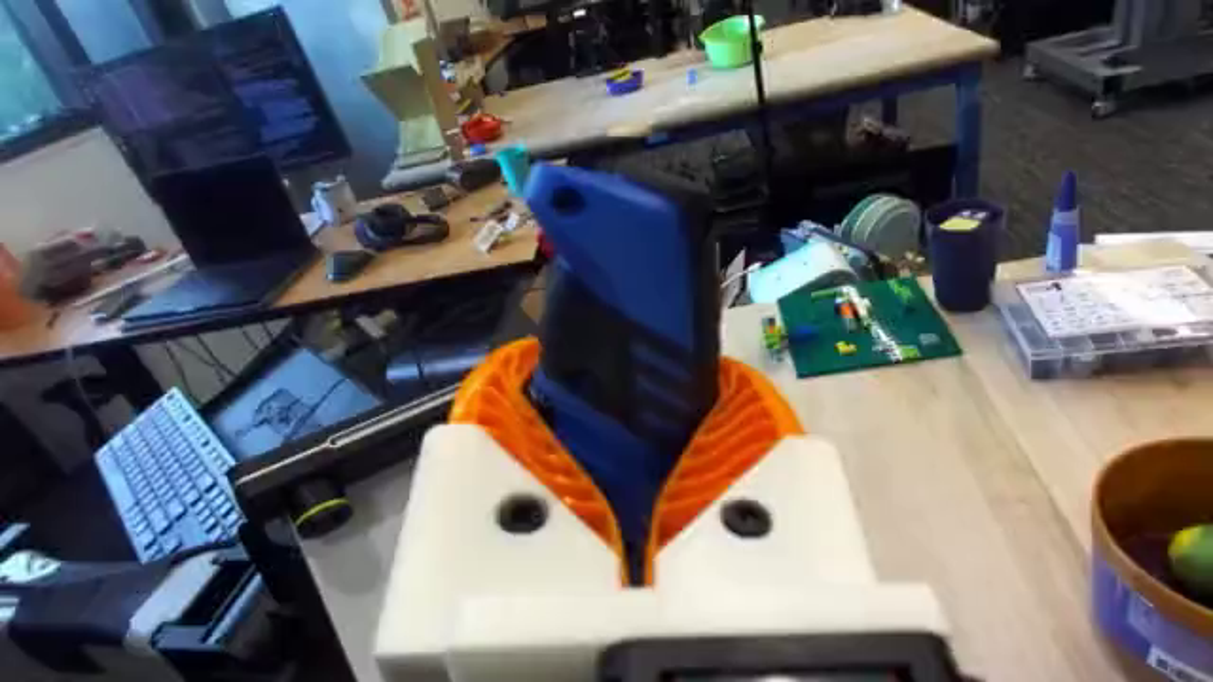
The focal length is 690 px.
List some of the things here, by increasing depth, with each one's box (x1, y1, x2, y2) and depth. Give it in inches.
brown bowl: [1092, 440, 1213, 680], 17.1 in
clear plastic organizer box: [993, 277, 1213, 379], 24.3 in
white paper sheet: [1018, 265, 1213, 337], 24.9 in
dark blue cup: [925, 199, 1006, 313], 27.4 in
blue glue bottle: [1046, 170, 1080, 273], 28.9 in
black headphones: [354, 205, 449, 252], 64.3 in
black laptop: [123, 155, 317, 330], 67.3 in
green bowl: [699, 15, 766, 68], 92.8 in

